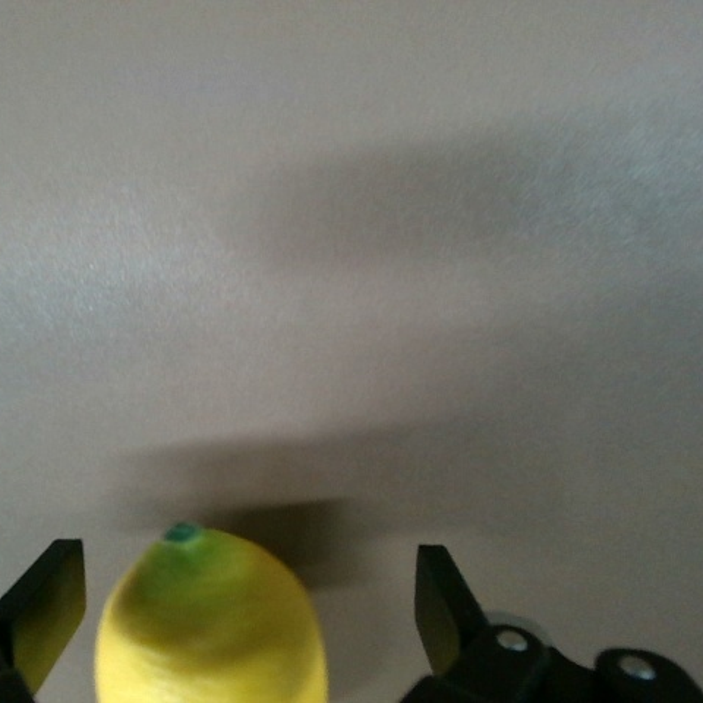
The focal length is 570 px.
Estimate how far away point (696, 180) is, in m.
0.152
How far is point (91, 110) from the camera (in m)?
0.159
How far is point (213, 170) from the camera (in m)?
0.160
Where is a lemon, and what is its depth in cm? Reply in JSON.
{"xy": [213, 623], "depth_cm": 12.4}
